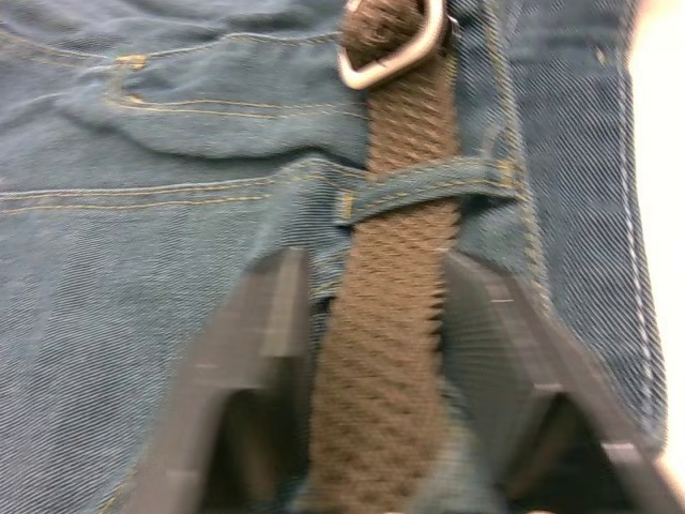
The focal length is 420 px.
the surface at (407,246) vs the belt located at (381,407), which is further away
The surface at (407,246).
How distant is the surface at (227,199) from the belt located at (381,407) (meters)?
0.085 meters.
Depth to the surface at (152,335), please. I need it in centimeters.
12.0 centimeters.
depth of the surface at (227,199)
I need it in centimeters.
13.5 centimeters.
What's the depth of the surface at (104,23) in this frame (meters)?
0.214 meters.
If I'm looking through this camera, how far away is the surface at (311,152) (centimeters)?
13.4 centimeters.
